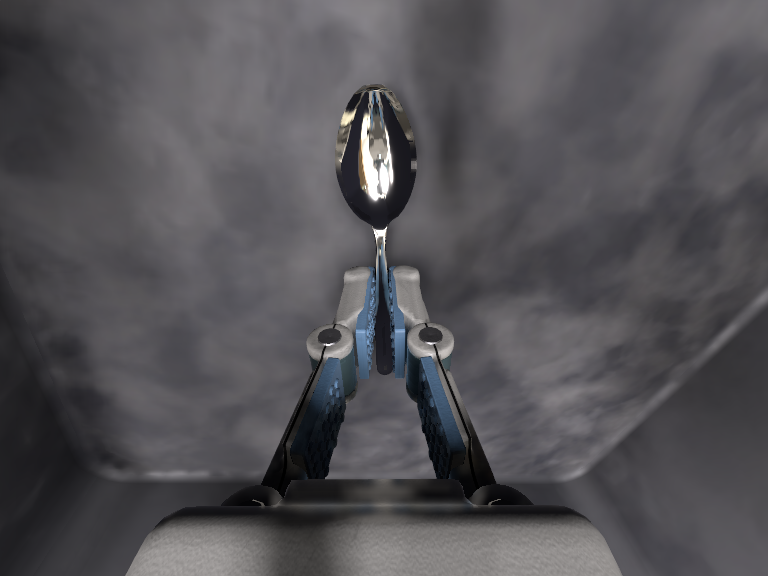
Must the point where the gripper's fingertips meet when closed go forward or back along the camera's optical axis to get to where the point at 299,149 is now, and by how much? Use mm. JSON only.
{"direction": "back", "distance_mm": 22}

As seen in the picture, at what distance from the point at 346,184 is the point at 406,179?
2.2 cm

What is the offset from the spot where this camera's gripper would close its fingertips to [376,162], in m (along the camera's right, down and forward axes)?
(-0.002, -0.055, -0.019)

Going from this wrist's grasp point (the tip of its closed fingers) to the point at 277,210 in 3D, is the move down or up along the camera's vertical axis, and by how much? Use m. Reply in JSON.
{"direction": "up", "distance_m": 0.039}

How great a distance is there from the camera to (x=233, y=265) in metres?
0.136

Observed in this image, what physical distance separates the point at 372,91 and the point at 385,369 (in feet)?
0.436

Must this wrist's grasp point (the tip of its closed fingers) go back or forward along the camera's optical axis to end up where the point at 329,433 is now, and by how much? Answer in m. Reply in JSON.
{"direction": "back", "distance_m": 0.046}

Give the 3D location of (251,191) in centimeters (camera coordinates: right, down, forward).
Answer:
(-5.0, -3.7, 12.0)

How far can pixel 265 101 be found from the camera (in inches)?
4.13

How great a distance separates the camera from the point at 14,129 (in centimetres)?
10.2

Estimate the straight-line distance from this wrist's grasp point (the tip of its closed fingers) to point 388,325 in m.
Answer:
0.024

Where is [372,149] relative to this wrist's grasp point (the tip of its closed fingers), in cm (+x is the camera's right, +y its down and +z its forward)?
(-0.3, -5.8, -2.1)

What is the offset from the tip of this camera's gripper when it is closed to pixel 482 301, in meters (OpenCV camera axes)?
(0.051, -0.001, 0.026)

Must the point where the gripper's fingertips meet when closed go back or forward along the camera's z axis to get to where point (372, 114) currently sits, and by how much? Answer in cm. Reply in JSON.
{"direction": "back", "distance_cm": 3.0}

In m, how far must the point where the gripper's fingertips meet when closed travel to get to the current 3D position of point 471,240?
0.050

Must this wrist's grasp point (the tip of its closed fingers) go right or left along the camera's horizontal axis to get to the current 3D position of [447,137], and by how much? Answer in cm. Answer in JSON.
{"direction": "right", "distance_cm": 2.4}

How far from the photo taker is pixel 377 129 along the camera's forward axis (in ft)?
0.362

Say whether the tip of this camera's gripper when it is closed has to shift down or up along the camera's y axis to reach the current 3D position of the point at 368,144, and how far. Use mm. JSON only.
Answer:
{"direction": "up", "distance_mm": 59}

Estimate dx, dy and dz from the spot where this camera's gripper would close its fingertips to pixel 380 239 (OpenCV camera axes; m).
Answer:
(-0.001, -0.027, -0.014)

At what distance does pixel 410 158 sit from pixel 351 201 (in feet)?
0.086
